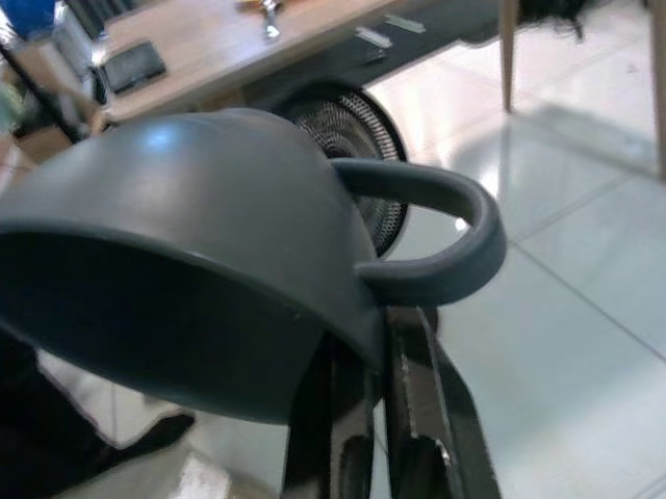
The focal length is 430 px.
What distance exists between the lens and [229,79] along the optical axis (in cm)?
50.2

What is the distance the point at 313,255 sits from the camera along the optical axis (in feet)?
0.232

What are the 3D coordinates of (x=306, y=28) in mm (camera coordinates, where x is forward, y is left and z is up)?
(517, 35, 268)

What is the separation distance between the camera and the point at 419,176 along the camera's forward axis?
0.090 metres

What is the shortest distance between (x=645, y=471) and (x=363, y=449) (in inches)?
33.10

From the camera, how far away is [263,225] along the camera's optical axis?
69 millimetres

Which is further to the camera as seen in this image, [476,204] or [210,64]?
[210,64]

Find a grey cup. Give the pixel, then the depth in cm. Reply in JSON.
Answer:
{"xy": [197, 260], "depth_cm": 6.2}

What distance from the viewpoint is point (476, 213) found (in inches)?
2.95

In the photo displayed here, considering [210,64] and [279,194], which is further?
[210,64]

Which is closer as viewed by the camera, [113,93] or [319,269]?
[319,269]

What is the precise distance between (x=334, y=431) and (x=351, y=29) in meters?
0.554

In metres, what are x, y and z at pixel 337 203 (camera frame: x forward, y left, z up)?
(0.086, -0.001, 0.009)

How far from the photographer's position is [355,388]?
0.231 ft

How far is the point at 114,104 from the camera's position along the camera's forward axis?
20.15 inches

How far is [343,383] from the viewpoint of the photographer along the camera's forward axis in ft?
0.234

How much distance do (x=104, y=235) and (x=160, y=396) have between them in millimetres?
75

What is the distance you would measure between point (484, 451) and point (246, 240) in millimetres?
48
